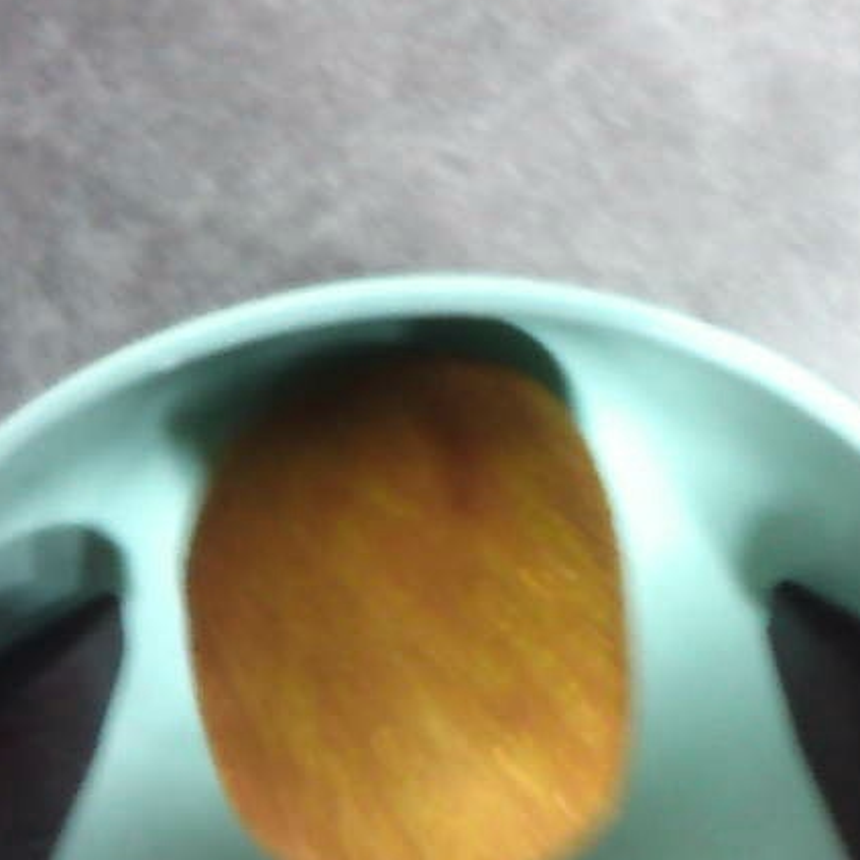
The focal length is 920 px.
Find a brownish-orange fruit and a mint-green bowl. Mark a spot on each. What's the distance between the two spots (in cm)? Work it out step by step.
Brownish-orange fruit: at (405, 568), depth ≈ 9.9 cm
Mint-green bowl: at (749, 480), depth ≈ 11.9 cm
Offset across the image ≈ 4.4 cm
Depth offset = 11.9 - 9.9 = 2.0 cm
Total distance = √(offset across the image² + depth offset²) = √(4.4² + 2.0²) = 4.8 cm
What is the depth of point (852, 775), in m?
0.102
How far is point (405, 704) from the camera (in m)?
0.100
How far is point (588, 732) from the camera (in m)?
0.105
